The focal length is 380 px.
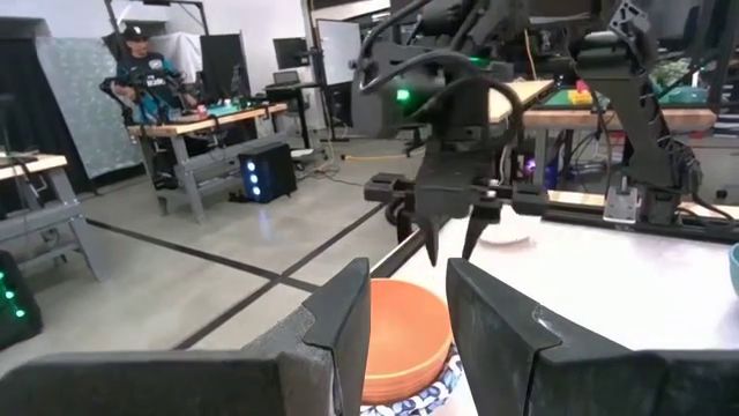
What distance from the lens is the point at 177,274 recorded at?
85.91 inches

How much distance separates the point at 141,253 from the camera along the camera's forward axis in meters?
2.493

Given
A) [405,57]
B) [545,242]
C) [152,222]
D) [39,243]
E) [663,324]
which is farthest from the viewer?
[152,222]

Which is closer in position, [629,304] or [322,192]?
[629,304]

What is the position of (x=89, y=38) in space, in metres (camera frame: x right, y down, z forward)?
(-2.673, -1.622, 3.481)

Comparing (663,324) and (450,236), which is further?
(450,236)

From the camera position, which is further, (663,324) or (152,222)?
(152,222)

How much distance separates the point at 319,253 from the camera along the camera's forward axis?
2.284 meters

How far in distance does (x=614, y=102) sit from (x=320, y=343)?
0.590 meters

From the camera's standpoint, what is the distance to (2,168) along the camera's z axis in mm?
1845

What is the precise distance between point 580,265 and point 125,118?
11.299 feet

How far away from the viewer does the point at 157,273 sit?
87.44 inches

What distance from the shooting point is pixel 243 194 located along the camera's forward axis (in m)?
3.370

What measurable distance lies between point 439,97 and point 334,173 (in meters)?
3.522

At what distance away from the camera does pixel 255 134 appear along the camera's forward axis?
134.99 inches

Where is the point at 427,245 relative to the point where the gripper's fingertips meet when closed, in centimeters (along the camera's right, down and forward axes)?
(5.0, 1.9, 30.1)

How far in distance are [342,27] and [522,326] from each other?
170.91 inches

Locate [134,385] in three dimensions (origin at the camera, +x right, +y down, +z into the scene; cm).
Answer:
(-2.3, 1.7, 3.6)

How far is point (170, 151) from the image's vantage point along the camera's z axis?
300.9 centimetres

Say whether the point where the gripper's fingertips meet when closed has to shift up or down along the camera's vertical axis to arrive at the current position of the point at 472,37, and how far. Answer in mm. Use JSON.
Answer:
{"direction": "up", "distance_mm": 163}

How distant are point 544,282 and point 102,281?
2497mm

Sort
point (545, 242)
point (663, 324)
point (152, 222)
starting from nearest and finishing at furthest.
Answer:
point (663, 324) < point (545, 242) < point (152, 222)

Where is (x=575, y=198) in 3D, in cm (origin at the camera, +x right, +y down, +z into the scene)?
(44.3, -2.8, 81.4)

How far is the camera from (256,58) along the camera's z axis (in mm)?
4246

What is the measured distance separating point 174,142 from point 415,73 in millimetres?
2858

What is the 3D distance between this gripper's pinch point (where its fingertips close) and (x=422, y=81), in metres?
0.231

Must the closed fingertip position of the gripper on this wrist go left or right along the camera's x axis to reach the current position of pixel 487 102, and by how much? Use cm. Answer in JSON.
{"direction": "right", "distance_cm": 9.2}
